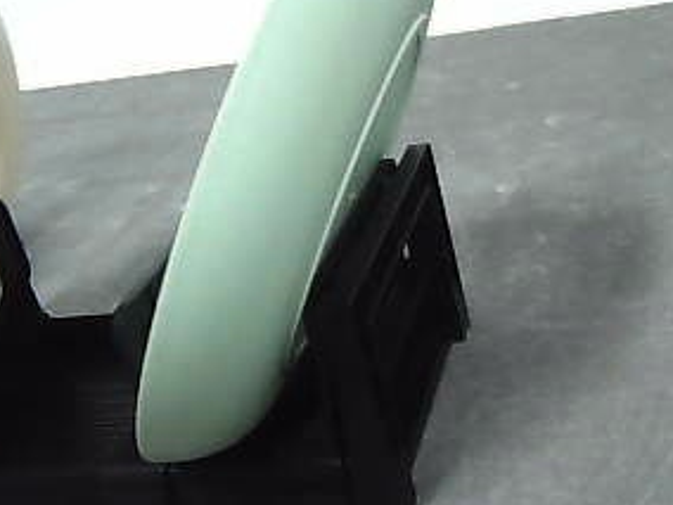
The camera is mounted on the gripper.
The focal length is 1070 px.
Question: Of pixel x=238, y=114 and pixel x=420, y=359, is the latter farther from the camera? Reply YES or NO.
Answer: YES.

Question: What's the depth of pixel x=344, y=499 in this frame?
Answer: About 32.5 centimetres.

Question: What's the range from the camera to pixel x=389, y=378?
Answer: About 32.8 centimetres.

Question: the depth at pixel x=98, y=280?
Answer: About 54.0 centimetres.

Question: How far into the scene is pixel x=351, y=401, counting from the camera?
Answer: About 30.8 centimetres.

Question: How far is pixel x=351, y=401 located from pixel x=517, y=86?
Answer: About 37.9 centimetres.

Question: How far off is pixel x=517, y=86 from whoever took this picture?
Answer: About 64.4 centimetres.

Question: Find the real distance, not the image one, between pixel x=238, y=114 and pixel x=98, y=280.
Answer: About 31.0 centimetres.

